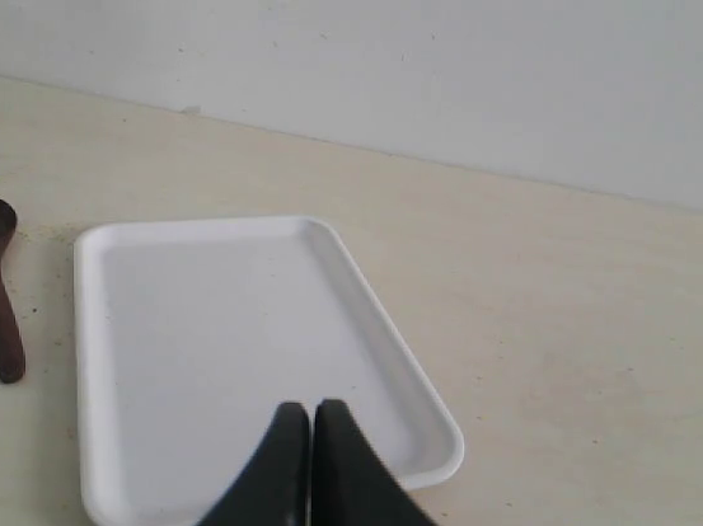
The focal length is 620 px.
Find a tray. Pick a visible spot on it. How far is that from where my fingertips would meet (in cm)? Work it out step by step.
Where the fingertips would meet: at (313, 444), depth ~ 12.0 cm
Tray: at (212, 320), depth ~ 41.4 cm
Ahead = object depth - fingertip depth = 41.4 - 12.0 = 29.4 cm
Right of the fingertips ~ -6.8 cm
Down from the fingertips ~ -0.4 cm
Total distance = sqrt(ahead**2 + right**2 + down**2) = sqrt(29.4**2 + (-6.8)**2 + (-0.4)**2) = 30.2 cm
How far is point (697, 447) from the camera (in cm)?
38.4
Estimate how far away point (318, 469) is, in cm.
9.3
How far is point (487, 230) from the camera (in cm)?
56.7
